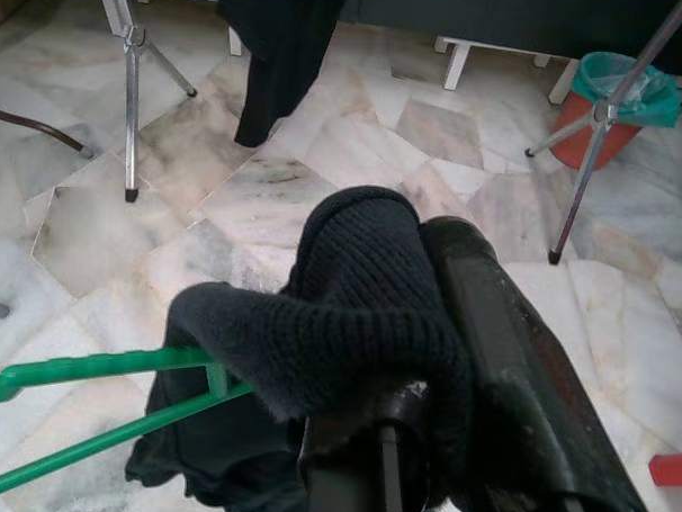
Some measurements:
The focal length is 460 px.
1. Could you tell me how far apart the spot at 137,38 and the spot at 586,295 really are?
1.199 m
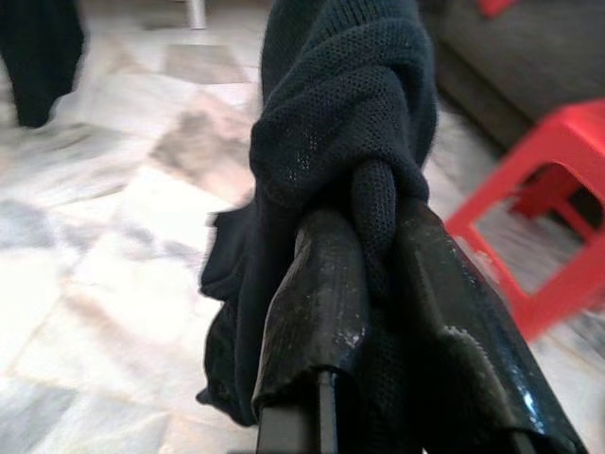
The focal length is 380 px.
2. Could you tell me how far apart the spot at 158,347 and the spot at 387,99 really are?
0.808 m
